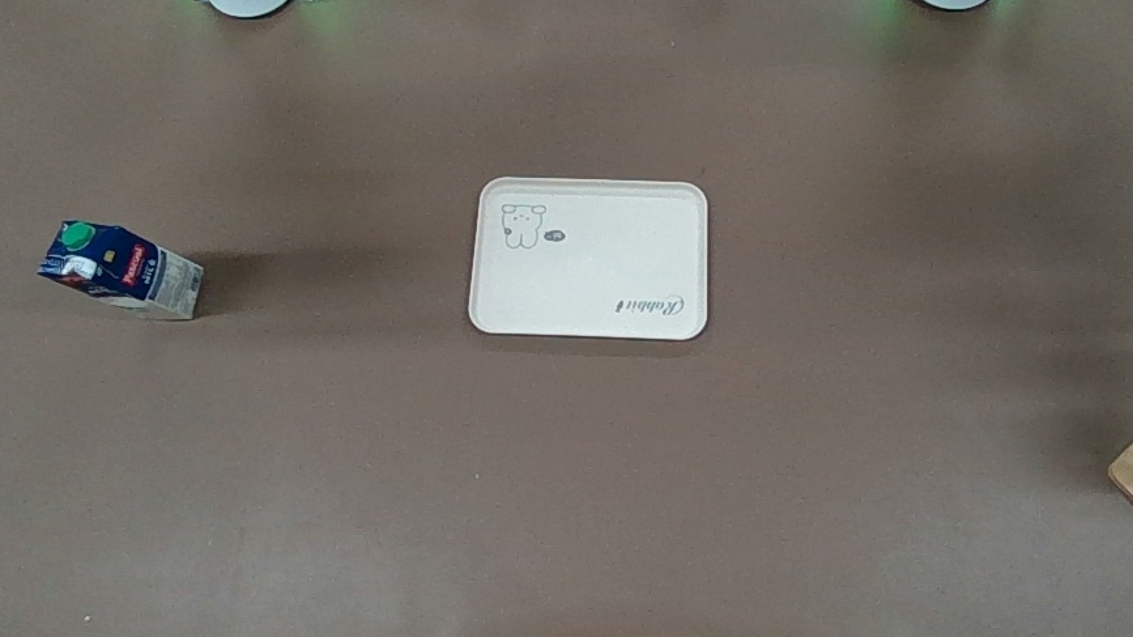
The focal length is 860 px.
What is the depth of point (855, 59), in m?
1.24
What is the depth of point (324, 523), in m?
1.03
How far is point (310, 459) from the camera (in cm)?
105.5
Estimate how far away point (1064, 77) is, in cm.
122.5
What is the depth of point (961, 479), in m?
1.03
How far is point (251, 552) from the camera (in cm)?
101.8
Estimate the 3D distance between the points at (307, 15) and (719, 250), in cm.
70.5
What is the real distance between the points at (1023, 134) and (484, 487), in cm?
86.6
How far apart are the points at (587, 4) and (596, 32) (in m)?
0.05
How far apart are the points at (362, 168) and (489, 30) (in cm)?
27.7
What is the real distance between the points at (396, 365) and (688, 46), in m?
0.61
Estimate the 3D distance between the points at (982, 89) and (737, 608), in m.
0.78
